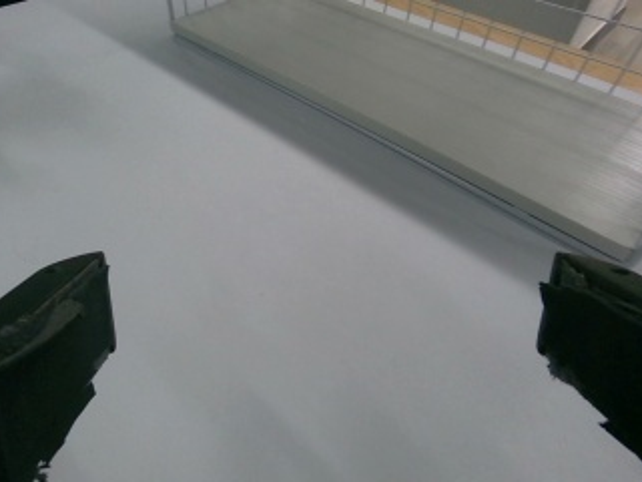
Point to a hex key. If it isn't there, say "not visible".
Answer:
not visible
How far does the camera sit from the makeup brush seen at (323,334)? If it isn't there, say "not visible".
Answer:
not visible
